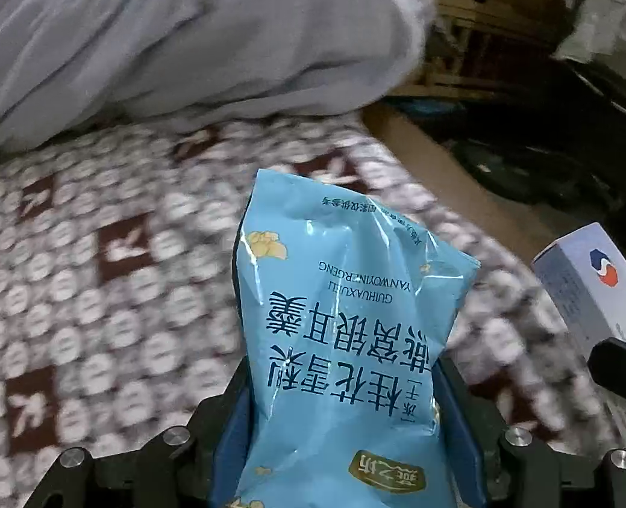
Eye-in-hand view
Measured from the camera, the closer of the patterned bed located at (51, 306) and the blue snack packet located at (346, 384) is the blue snack packet.
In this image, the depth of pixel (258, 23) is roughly 25.9 centimetres.
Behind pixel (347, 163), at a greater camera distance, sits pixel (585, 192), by 84.2 centimetres.
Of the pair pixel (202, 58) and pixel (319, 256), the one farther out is pixel (202, 58).
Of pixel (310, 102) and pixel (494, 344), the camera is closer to pixel (494, 344).
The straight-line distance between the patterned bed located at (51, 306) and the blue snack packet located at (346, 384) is 25.0 centimetres.
